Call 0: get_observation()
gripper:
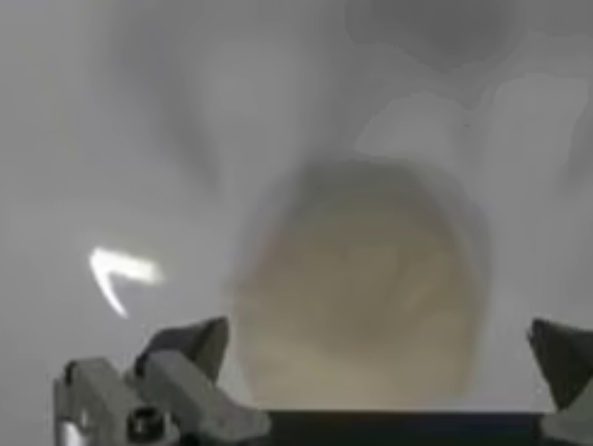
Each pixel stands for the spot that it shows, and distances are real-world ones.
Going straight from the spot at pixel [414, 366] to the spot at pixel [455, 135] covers 84 mm.
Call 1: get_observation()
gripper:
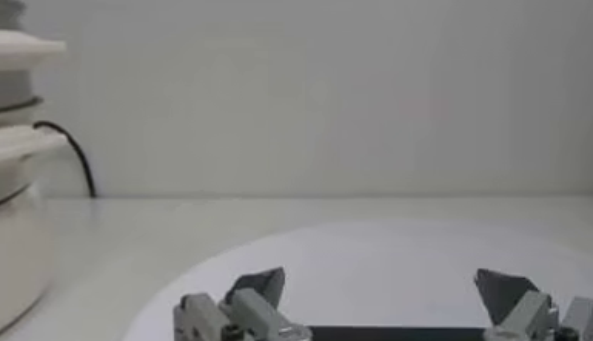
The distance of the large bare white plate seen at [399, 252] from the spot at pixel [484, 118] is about 257 mm.
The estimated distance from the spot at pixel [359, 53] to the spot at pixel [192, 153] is 243 mm.
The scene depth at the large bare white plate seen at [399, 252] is 415 mm.
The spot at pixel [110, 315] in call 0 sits 285 mm from the camera.
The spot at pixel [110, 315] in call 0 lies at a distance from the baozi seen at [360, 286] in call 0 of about 88 mm.
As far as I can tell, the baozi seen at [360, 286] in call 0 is 284 mm from the camera.
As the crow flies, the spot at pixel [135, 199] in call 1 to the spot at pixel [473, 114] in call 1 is 434 mm.
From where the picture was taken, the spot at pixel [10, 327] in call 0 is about 285 mm away.
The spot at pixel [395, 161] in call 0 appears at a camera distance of 277 mm.
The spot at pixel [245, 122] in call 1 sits 631 mm from the camera.
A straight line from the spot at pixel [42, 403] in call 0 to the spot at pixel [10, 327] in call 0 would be 29 mm long.
